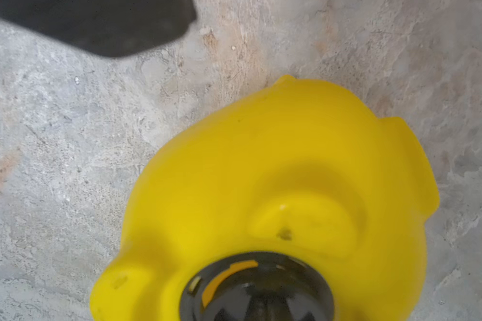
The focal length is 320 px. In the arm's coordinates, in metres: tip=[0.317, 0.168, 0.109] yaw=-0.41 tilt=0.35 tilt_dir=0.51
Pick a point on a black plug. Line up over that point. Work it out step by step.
Black plug: pixel (197, 311)
Going straight down, the gripper lands at: (230, 182)
Offset right in the picture ~ -0.020 m
Offset up in the picture ~ 0.003 m
Picture right, in the arm's axes = (cos(yaw), sin(yaw)) = (cos(-0.41), sin(-0.41)) = (0.917, -0.399)
Picture up, in the arm's axes = (-sin(yaw), cos(yaw)) = (0.399, 0.917)
Move = offset right * picture right + offset up * picture up = -0.020 * (0.917, -0.399) + 0.003 * (0.399, 0.917) = (-0.017, 0.011) m
Target = tip + move = (0.317, 0.168) + (-0.017, 0.011) = (0.300, 0.179) m
Distance to move = sqrt((-0.017)**2 + 0.011**2) = 0.02025 m
Already lined up (within 0.02 m)? 0.02025 >= 0.02, so no
